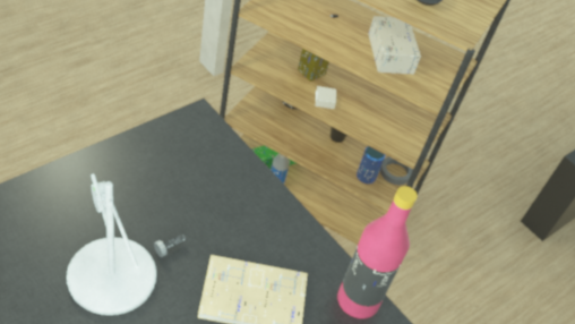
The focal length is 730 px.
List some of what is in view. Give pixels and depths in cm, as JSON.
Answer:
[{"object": "bottle", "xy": [377, 258], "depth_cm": 114.8}, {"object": "book", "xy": [254, 296], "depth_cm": 125.6}]

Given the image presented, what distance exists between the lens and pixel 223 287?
49.53 inches

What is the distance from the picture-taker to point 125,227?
1.324 metres

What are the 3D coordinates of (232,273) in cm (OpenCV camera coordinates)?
(-9.7, 19.6, 127.9)

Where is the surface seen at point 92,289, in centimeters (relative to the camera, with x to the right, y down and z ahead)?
(-32.8, 21.4, 121.5)

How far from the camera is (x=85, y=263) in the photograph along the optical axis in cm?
124.5

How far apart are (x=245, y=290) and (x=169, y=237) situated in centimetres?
17.8

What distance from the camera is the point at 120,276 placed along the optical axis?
123.9 centimetres

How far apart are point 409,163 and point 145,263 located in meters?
1.084

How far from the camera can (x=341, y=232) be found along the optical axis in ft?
8.227

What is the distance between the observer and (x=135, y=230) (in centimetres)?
132.3

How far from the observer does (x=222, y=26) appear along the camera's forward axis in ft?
9.026

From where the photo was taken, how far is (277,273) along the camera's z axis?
4.247ft
